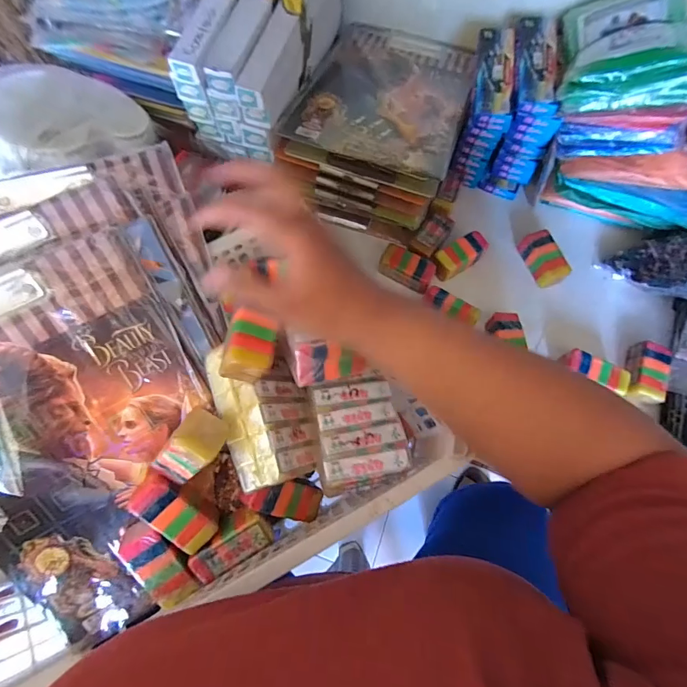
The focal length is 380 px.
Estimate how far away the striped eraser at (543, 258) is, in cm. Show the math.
Opposite edges: (529, 233), (558, 283)
Actual size ≈ 8.8 cm
Apparent size = √((558 − 529)² + (283 − 233)²) = 58 px
Depth = focal length × actual size / apparent size = 380 × 8.8 / 58 = 57.7 cm
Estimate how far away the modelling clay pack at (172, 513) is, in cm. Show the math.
Opposite edges: (139, 484), (212, 538)
Actual size ≈ 8.5 cm
Apparent size = √((212 − 139)² + (538 − 484)²) = 91 px
Depth = focal length × actual size / apparent size = 380 × 8.5 / 91 = 35.5 cm
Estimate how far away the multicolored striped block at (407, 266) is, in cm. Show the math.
Opposite edges: (381, 255), (432, 281)
Actual size ≈ 8.4 cm
Apparent size = √((432 − 381)² + (281 − 255)²) = 57 px
Depth = focal length × actual size / apparent size = 380 × 8.4 / 57 = 56.0 cm
